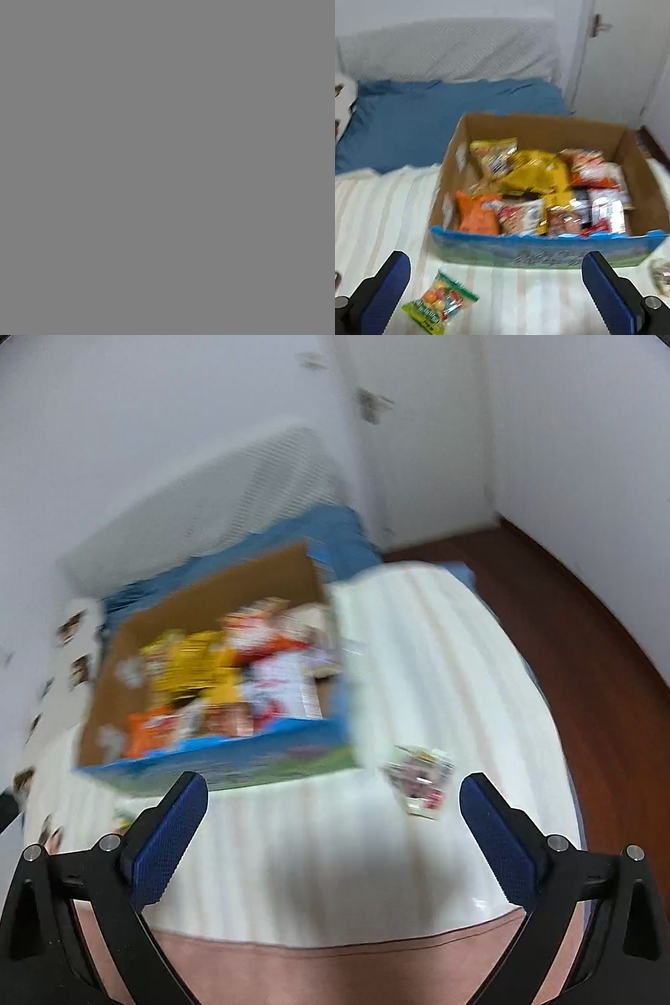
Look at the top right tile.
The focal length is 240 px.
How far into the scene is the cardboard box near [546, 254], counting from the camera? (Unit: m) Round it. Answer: About 0.29 m
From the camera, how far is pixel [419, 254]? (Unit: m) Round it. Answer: About 0.34 m
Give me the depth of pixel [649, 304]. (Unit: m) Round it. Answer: About 0.06 m
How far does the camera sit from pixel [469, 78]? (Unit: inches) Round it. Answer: About 60 in
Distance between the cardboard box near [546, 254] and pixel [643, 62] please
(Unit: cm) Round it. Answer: About 195 cm
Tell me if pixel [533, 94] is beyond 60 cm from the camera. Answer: Yep
